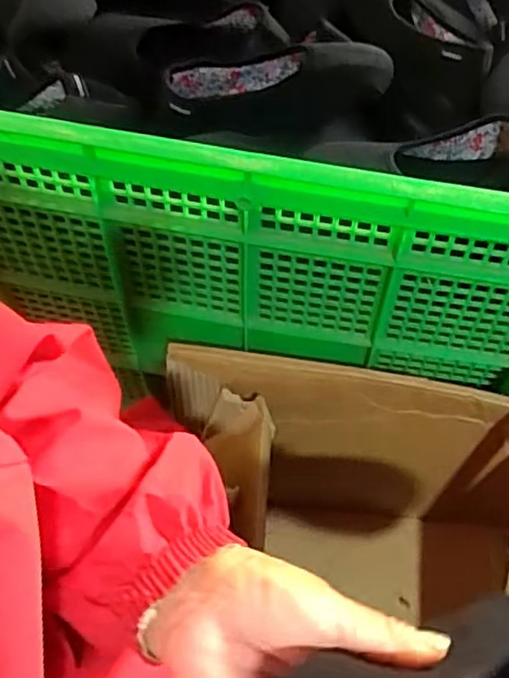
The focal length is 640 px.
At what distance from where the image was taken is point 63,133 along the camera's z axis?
52.3cm

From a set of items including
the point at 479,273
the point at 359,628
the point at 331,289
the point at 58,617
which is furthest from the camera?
the point at 331,289

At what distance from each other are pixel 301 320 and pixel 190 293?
123 mm

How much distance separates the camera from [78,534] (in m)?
0.349

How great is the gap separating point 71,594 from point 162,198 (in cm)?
34.5

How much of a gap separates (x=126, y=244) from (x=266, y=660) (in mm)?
427

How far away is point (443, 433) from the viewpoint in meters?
0.720

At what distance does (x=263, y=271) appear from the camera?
2.080ft

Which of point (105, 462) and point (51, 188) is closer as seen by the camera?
point (105, 462)

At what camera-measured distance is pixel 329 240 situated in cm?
57.6

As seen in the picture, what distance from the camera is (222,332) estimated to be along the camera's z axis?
0.720 m

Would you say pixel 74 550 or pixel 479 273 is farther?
pixel 479 273

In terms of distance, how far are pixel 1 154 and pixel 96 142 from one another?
104 mm

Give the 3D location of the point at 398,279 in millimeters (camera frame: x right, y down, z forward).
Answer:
(140, -59, 603)

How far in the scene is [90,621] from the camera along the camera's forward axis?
34.0 centimetres

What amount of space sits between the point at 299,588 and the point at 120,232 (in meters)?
0.412

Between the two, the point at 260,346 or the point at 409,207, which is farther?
the point at 260,346

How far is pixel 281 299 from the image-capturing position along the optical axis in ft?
2.186

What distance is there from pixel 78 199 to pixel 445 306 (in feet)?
1.217

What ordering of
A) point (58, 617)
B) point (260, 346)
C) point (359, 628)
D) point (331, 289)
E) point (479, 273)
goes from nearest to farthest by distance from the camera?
point (359, 628) → point (58, 617) → point (479, 273) → point (331, 289) → point (260, 346)

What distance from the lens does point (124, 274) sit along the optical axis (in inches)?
27.03

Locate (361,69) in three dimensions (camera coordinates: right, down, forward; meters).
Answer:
(0.105, -0.267, 0.594)

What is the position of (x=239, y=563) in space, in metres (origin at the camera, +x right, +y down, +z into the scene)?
(-0.006, 0.110, 0.336)
